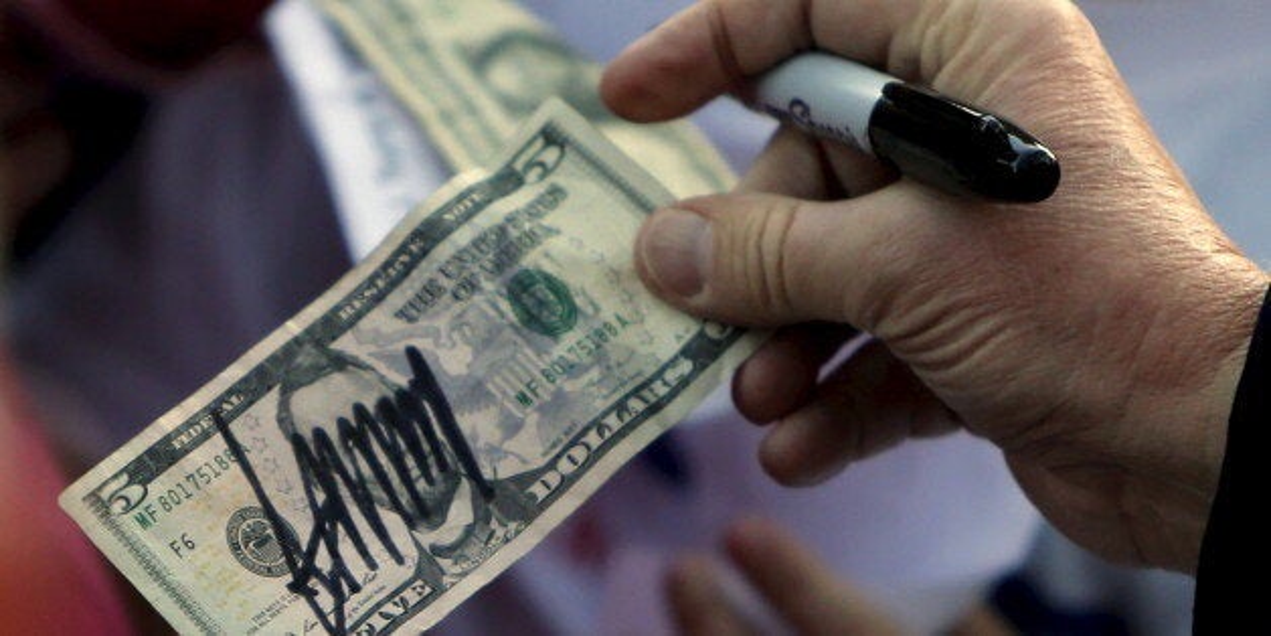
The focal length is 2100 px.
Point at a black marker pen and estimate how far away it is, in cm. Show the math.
Pixel: (911, 126)
Edges: (761, 77), (1057, 183)
Apparent span = sqrt((1057 - 761)**2 + (183 - 77)**2) = 314 px
Actual span ~ 6.0 cm
Distance from the camera = focal length * actual span / apparent span = 2100 * 6.0 / 314 = 40.1 cm
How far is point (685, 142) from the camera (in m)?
0.537
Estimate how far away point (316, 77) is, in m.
0.550
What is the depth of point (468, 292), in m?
0.459
